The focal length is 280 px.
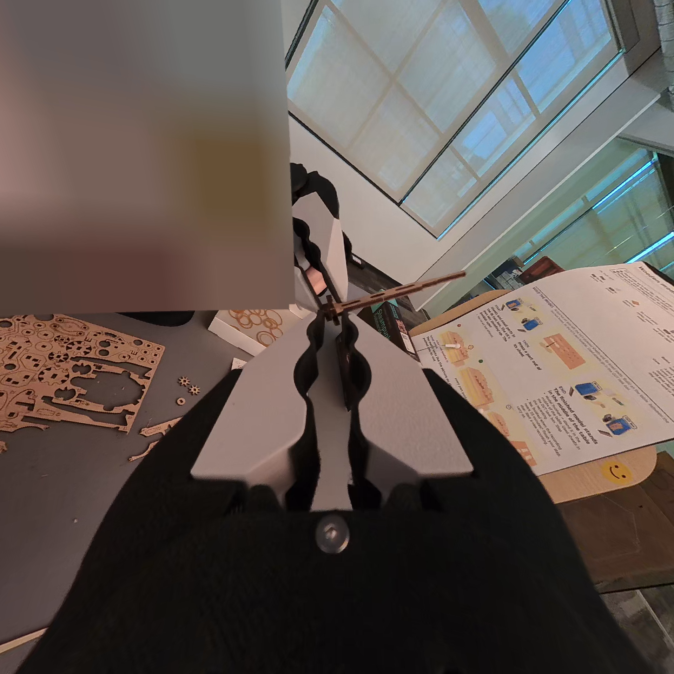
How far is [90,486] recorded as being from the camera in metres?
0.269

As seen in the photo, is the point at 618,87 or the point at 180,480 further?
the point at 618,87

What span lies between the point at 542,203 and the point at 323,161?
237.8cm

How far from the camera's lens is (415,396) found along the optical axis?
8.4 centimetres

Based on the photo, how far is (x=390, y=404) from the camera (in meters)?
0.081

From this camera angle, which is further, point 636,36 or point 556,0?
point 636,36

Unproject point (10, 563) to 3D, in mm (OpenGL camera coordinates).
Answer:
(-248, -172, -215)

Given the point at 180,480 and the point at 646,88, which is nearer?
the point at 180,480

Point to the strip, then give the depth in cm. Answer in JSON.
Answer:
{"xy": [397, 293], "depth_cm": 15.2}

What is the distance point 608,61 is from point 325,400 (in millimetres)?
4002

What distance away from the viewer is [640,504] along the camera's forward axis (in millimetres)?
1799

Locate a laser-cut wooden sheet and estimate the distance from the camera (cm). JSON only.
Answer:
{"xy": [65, 364], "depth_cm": 31.4}

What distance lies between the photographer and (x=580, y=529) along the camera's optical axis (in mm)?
1977

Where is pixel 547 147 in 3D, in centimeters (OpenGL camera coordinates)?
(213.3, 192.0, -286.2)

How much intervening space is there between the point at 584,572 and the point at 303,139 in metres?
3.045

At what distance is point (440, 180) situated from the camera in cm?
301.2

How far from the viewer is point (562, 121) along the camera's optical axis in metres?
2.717

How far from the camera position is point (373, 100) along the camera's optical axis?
2.435 metres

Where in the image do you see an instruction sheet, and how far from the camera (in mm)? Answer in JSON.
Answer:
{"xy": [547, 364], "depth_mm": 417}

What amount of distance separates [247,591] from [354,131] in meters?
3.173
